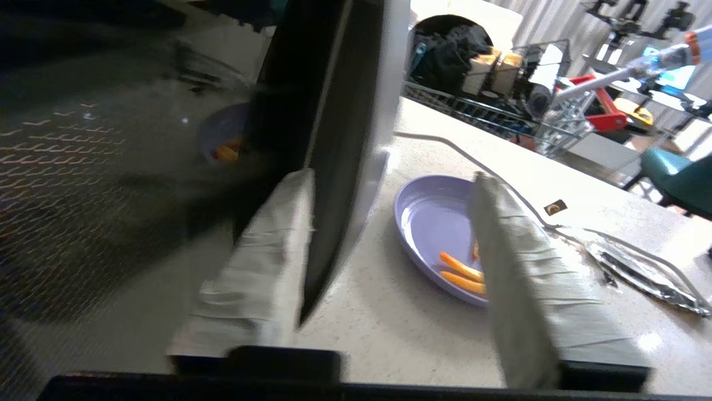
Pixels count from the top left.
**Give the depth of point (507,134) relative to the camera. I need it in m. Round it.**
1.01 m.

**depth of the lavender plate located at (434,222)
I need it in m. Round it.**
About 0.45 m.

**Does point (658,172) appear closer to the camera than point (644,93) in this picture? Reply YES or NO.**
YES

